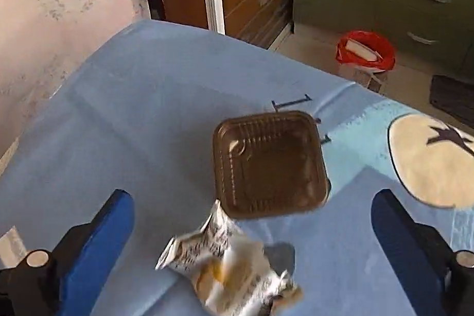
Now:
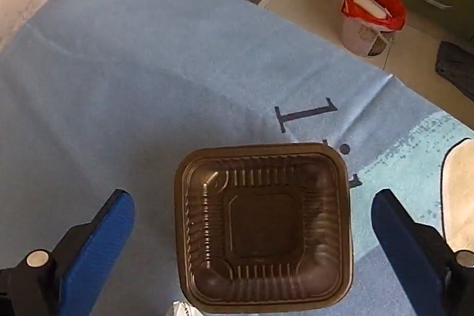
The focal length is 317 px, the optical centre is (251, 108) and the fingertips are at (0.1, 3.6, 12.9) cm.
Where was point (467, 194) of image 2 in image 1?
[410, 144]
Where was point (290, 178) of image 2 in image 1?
[283, 136]
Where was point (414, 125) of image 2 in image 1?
[367, 106]
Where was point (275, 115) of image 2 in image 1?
[271, 105]
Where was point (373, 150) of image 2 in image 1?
[337, 120]
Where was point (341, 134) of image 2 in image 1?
[315, 112]
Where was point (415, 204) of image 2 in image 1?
[369, 150]
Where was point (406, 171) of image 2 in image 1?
[362, 131]
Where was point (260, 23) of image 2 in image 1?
[259, 56]
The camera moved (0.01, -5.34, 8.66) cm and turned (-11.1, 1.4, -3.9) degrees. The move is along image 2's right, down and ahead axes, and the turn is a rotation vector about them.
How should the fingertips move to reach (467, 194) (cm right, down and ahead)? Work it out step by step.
Same point in image 1: (410, 144)
Lens distortion: too large to triangulate
Estimated depth ~ 13.5 cm
Right of the camera ~ 11.5 cm
Down from the camera ~ 4.5 cm
From the fingertips = (right, down, depth) - fingertips = (11.5, 4.5, 13.5) - (0.1, 3.6, 12.9) = (11.4, 0.9, 0.6) cm
Between the fingers? no
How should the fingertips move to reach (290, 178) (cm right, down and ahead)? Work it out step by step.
Same point in image 1: (283, 136)
Lens distortion: small
Corrected for the turn = (283, 136) rotated by (11.1, -1.4, 3.9) degrees = (275, 76)
Disparity in y = 76 - 178 = -102 px
Pixels from centre = 76 - 108 = -32 px
Depth = (focal length * move down - pixels from centre * move ahead) / disparity = (317 * (-5.34) - (-32) * 8.66) / (-102) = (-1692.78 - (-277.12)) / (-102) = -1415.66 / (-102) = 13.9 cm
Right of the camera = (x - centre x) * depth / focal length = (290 - 251) * 13.9 / 317 = 1.7 cm
Down from the camera = (y - centre y) * depth / focal length = (178 - 108) * 13.9 / 317 = 3.1 cm
From the fingertips = (right, down, depth) - fingertips = (1.7, 3.1, 13.9) - (0.1, 3.6, 12.9) = (1.6, -0.5, 1.0) cm
Between the fingers? maybe
